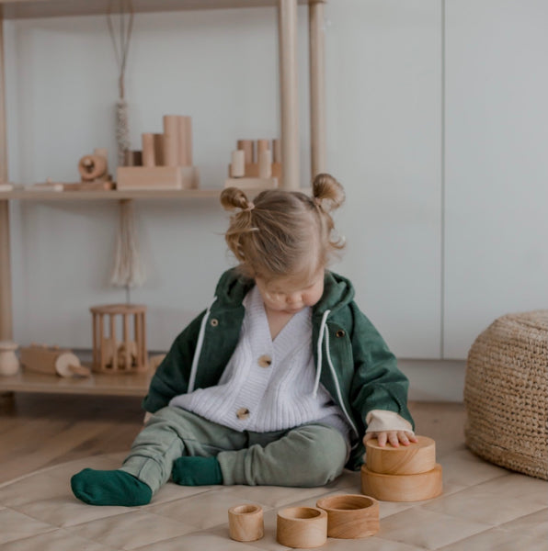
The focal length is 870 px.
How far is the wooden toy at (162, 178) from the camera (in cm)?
189.8
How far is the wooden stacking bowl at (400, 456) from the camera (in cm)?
132.4
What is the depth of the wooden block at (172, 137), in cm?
193.2
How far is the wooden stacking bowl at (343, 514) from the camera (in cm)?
117.0
